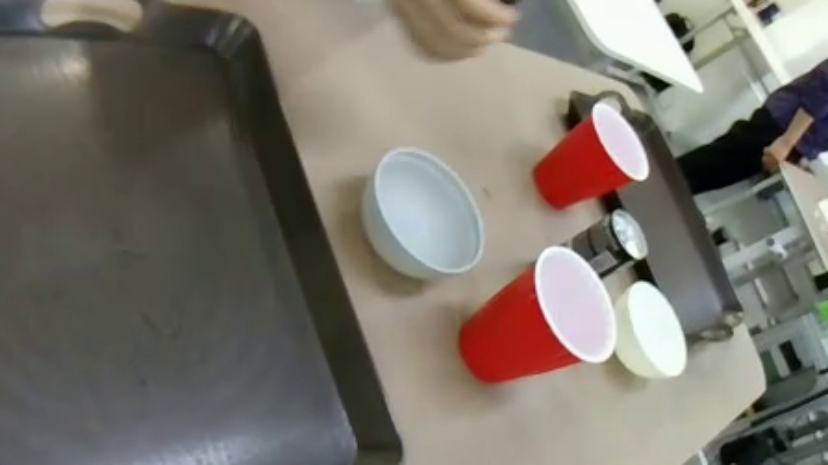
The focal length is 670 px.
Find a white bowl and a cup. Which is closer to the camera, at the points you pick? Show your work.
White bowl: pixel (423, 221), depth ≈ 57.2 cm
Cup: pixel (549, 323), depth ≈ 48.0 cm
Depths: 48.0 < 57.2
Answer: cup
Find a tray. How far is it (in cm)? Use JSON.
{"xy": [150, 373], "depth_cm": 34.7}
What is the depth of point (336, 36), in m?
0.598
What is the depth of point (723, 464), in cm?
272.1
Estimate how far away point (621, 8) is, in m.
1.380
